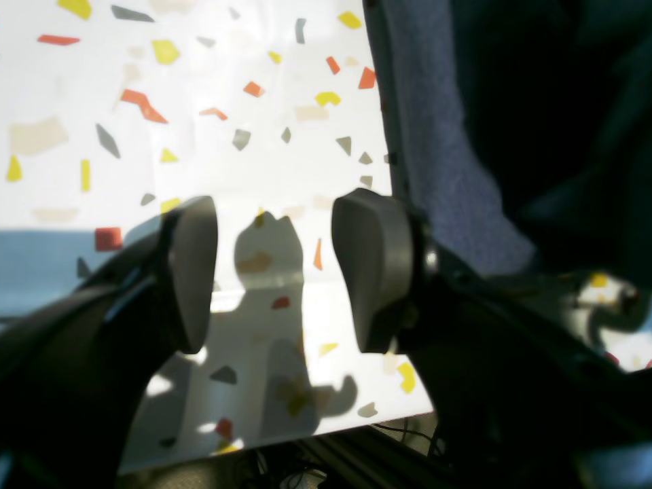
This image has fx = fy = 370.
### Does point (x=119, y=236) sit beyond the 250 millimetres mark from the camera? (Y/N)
N

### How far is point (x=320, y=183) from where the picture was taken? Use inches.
roughly 6.4 inches

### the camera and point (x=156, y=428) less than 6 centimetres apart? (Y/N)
N

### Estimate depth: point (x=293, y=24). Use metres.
roughly 0.173 metres

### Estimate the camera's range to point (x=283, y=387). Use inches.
roughly 5.7 inches

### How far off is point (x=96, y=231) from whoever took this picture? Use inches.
roughly 5.0 inches

